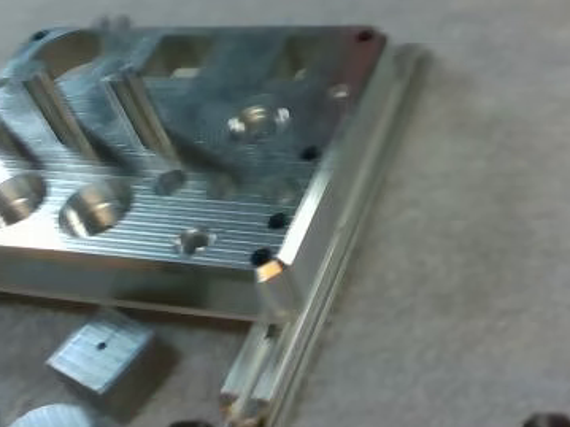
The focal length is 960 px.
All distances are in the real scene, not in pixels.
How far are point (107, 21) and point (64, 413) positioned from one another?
1.172 ft

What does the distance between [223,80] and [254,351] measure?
0.17 metres

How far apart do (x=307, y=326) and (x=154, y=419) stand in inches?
3.31

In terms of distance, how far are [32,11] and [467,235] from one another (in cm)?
45.0

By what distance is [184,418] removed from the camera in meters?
0.45

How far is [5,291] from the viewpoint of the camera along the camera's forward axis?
51.4 centimetres

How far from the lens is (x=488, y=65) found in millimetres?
573

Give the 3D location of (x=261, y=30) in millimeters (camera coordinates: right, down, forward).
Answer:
(-14, -106, 563)

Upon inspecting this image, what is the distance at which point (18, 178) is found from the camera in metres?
0.52

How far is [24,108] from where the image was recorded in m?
0.57

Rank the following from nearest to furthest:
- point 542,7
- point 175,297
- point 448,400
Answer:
1. point 448,400
2. point 175,297
3. point 542,7

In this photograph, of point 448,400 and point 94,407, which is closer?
point 448,400

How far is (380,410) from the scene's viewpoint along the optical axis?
42.4 centimetres

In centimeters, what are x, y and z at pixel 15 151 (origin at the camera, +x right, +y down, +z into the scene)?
(-14.9, -3.4, 54.1)

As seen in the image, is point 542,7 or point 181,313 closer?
point 181,313

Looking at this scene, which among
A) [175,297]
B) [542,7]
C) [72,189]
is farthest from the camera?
[542,7]

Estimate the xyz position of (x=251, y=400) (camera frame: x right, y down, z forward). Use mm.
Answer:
(-15, 82, 424)

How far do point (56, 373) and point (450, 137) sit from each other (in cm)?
24.4

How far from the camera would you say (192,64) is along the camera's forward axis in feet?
1.92

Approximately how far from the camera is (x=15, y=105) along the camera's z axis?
575 millimetres

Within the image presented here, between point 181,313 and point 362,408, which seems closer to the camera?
point 362,408

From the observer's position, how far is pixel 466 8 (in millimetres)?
622

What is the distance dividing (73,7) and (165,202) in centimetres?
34.9
